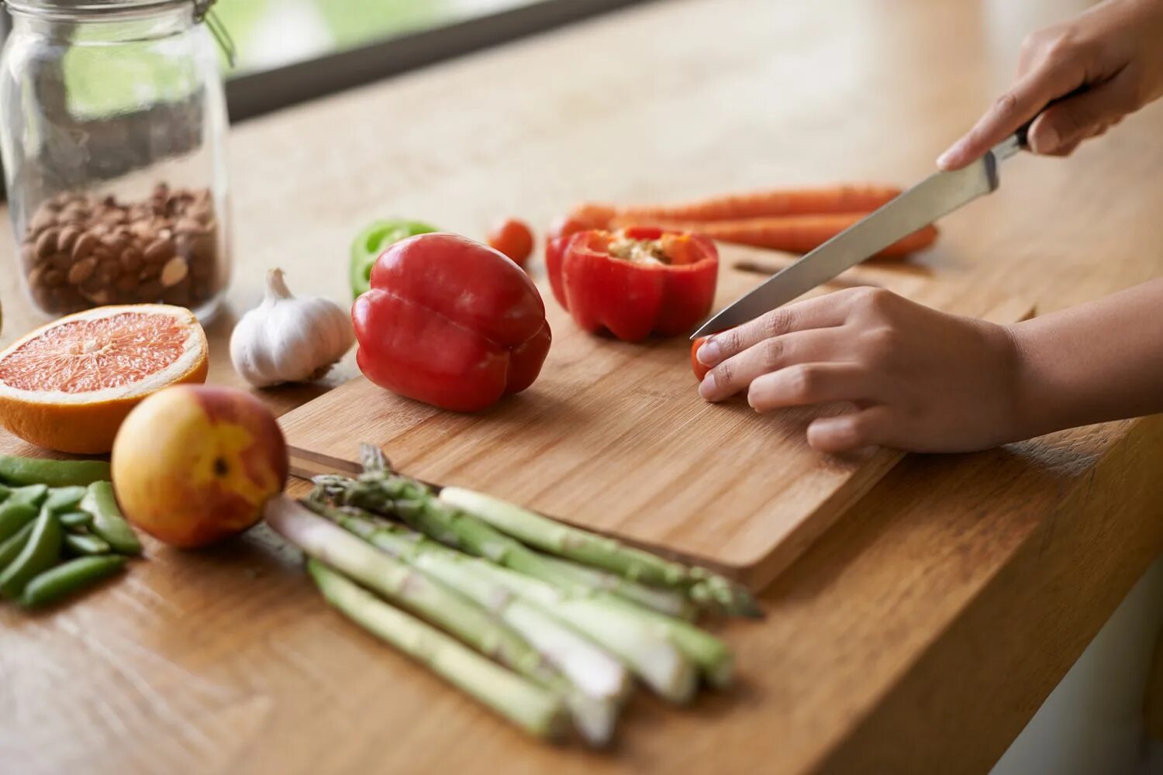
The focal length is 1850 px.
The asparagus spear at (586, 545) has a depth from the camera of 73 cm.
The depth gap between the red bell pepper at (449, 325) and the farther carrot at (786, 232) is 24 cm.
The distance from the camera to the peach at (197, 463) comes out to 74 cm.
Seen from the camera, the spot at (200, 124) lies at a depth of 98 cm.
The picture puts the spot at (892, 452) at a depth of 80 cm.
Taking depth into account, the peach at (197, 463) and the asparagus spear at (586, 545) are 16 cm apart.
The distance from the camera to the spot at (311, 274) comes out to 106 cm.
